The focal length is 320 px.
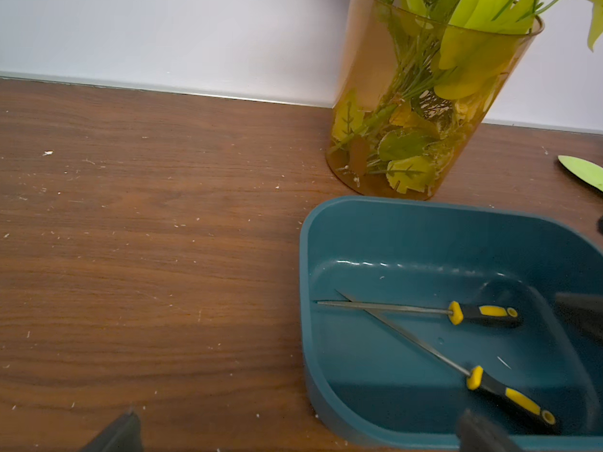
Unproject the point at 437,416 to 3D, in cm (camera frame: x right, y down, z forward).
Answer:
(9.5, 12.5, 22.4)

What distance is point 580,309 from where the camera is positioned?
164 millimetres

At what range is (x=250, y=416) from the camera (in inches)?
8.12

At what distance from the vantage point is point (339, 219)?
266mm

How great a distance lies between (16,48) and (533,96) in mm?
747

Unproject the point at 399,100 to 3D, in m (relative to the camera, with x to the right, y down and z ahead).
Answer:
(0.090, -0.108, 0.305)

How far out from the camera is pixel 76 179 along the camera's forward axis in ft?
1.043

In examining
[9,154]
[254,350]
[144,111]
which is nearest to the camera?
[254,350]

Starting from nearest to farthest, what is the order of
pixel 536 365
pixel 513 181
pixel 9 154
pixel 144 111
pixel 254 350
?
pixel 254 350, pixel 536 365, pixel 9 154, pixel 144 111, pixel 513 181

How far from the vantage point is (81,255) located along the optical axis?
26.3 cm

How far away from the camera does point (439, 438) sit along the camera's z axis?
0.155 m

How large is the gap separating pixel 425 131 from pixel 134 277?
288 millimetres

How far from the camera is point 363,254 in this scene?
29.3 cm

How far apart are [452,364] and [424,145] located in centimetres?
19.0

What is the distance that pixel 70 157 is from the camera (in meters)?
0.337

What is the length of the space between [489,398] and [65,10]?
1.915 ft

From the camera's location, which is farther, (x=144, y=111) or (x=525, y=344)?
(x=144, y=111)

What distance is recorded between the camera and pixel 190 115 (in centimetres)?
41.5

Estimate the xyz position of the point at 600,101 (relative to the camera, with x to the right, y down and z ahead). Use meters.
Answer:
(0.487, -0.191, 0.545)

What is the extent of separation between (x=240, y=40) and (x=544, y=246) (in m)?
0.411

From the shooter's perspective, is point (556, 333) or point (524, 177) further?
point (524, 177)

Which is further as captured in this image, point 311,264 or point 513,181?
point 513,181

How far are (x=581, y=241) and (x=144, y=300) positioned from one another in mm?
353
